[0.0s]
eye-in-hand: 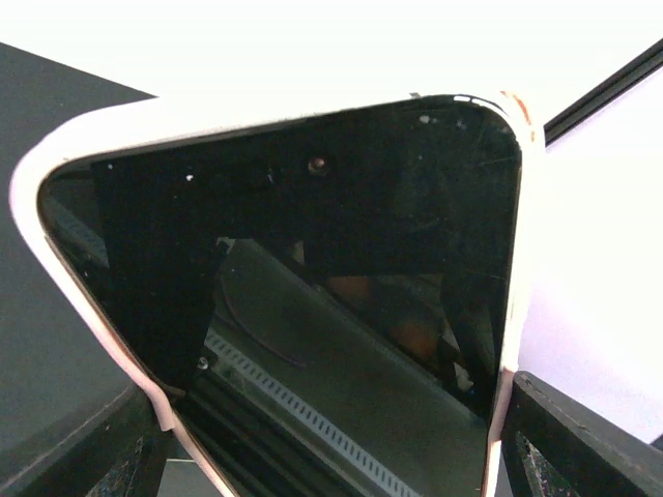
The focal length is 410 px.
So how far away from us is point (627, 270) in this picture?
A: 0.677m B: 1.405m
A
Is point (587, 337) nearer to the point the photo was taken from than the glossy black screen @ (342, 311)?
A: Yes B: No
B
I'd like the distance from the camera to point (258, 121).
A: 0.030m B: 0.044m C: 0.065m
C
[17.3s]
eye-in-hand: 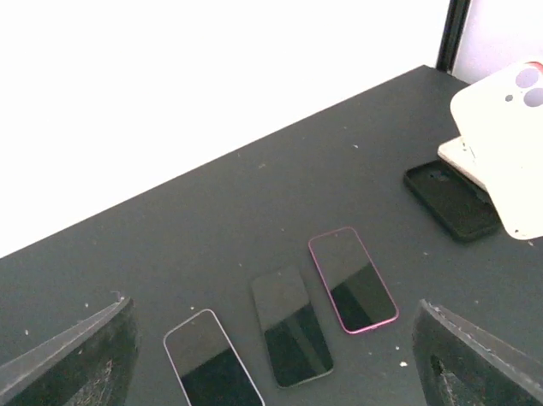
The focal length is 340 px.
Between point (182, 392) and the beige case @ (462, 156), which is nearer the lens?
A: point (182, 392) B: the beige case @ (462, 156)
A
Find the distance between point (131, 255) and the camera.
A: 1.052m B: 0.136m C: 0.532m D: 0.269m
C
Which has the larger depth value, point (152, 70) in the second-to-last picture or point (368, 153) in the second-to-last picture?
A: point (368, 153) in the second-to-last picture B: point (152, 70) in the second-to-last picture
B
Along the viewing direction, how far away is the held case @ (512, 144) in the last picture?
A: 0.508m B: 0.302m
B
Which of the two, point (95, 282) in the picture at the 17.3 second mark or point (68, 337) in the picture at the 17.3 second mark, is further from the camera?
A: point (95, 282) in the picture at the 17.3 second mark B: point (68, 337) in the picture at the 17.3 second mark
A
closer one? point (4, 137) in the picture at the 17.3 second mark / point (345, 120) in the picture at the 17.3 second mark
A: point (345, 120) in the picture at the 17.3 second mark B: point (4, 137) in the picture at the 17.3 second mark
B
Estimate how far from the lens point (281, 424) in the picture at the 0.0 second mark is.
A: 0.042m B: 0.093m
B
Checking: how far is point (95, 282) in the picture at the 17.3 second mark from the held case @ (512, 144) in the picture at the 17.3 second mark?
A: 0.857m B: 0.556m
B
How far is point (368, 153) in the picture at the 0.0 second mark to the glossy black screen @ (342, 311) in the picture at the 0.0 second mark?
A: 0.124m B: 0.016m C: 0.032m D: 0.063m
C
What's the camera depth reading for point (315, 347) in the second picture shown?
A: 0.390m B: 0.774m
A
